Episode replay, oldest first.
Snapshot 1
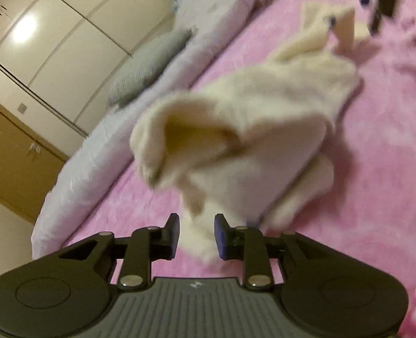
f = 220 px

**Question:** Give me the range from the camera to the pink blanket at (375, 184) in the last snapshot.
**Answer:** 16.9 centimeters

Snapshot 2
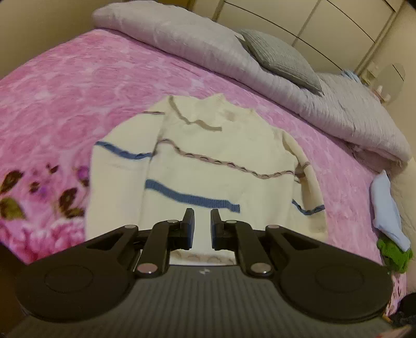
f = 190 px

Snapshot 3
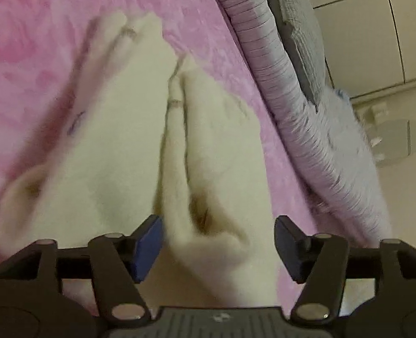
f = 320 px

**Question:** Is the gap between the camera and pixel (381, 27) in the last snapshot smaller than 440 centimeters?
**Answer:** yes

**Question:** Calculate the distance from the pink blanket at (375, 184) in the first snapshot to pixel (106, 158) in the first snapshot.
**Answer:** 68.9 centimeters

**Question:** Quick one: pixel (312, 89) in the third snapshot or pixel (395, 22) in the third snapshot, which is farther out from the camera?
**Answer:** pixel (395, 22) in the third snapshot

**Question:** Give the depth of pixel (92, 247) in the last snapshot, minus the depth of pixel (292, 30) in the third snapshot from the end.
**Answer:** -39.5 centimeters

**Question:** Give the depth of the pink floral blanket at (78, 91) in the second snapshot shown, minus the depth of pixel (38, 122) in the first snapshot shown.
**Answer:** -108.5 centimeters

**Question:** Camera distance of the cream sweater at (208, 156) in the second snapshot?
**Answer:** 45.2 centimeters

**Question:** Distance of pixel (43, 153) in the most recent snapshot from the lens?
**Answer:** 17.2 centimeters

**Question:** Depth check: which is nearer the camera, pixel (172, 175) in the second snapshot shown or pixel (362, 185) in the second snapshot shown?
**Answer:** pixel (172, 175) in the second snapshot shown

